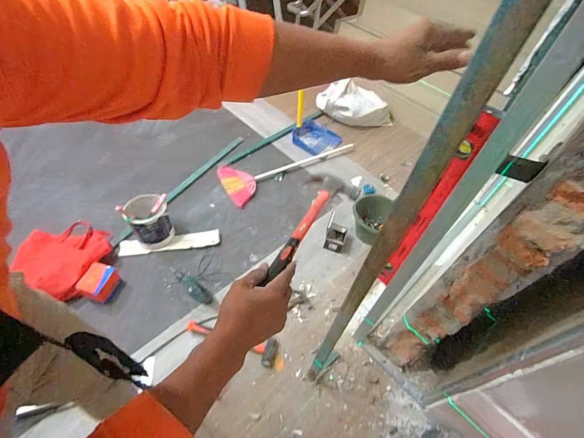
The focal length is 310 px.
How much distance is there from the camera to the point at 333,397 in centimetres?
113.5

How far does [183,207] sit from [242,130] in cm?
70.6

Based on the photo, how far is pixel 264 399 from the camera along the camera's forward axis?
1123 mm

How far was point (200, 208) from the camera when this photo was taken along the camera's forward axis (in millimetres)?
1635

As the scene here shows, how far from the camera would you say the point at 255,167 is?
188.0 centimetres

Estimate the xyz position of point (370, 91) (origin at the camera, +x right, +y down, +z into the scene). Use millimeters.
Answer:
(537, -867, 2113)

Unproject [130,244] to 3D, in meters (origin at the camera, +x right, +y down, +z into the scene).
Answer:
(-0.748, 0.120, 1.442)

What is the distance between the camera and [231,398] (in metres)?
1.135

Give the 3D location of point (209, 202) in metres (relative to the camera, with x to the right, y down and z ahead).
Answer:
(-0.441, -0.090, 1.667)

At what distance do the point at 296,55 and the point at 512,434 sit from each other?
1.085 metres

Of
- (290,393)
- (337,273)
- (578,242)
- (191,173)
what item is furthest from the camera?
(191,173)

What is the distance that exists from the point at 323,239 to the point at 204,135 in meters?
1.007

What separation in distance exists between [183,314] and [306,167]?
1077mm

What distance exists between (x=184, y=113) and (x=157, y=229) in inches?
47.66

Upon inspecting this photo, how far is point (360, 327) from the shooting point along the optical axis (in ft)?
4.283

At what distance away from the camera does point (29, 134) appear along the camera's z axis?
1759 millimetres

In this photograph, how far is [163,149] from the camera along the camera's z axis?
6.059 ft

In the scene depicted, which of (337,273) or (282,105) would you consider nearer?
(337,273)

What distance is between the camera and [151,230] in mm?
1331

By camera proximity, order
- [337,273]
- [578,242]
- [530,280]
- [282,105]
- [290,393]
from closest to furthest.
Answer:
[578,242]
[530,280]
[290,393]
[337,273]
[282,105]

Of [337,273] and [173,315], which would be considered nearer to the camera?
[173,315]

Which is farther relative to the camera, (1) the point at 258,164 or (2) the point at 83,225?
(1) the point at 258,164

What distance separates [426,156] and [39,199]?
1906 mm
